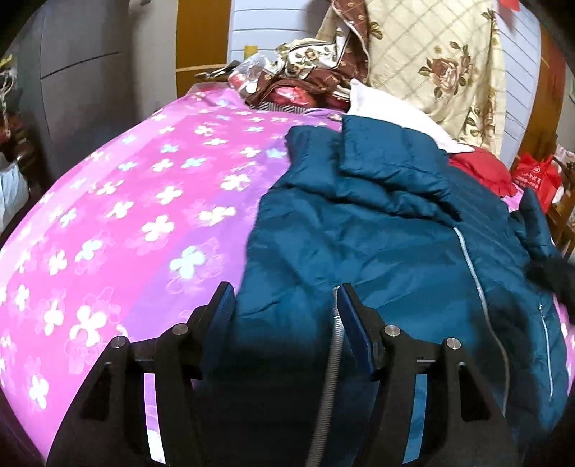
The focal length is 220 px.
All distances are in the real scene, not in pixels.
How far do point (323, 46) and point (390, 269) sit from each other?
3.108 feet

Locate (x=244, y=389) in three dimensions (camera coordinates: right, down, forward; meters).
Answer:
(-0.024, 0.090, 0.105)

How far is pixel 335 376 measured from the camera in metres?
0.121

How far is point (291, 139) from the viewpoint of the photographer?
0.348 metres

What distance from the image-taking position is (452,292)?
0.159 meters

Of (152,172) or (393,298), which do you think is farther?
(152,172)

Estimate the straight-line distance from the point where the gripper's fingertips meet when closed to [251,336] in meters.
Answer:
0.035

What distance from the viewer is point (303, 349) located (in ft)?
0.427

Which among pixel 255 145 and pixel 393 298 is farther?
pixel 255 145

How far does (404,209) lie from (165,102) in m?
1.501

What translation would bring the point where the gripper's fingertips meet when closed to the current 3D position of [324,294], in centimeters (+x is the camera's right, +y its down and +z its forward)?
(3.1, 1.0, 3.2)

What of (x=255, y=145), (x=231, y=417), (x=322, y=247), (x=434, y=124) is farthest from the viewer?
(x=434, y=124)

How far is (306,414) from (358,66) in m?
1.021

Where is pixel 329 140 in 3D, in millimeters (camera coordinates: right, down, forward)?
(65, -139, 302)

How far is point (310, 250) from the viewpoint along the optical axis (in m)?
0.183

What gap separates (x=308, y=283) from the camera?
16.7cm

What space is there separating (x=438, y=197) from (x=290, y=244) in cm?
20.6

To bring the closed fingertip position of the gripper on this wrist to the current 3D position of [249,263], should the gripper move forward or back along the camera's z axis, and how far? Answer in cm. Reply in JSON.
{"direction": "forward", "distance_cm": 3.1}

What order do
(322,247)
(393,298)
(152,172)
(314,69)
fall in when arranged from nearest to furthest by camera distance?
(393,298) < (322,247) < (152,172) < (314,69)

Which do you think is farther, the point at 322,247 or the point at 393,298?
the point at 322,247

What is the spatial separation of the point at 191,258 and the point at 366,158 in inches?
8.90

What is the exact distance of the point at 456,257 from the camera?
0.655 feet

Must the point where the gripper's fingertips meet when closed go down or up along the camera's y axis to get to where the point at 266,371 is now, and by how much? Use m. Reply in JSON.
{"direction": "down", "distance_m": 0.048}

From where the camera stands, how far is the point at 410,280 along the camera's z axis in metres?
0.168

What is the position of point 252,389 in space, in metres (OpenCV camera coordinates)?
(-0.019, 0.090, 0.106)

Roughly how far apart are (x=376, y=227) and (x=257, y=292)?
0.461 ft

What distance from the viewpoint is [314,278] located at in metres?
0.170
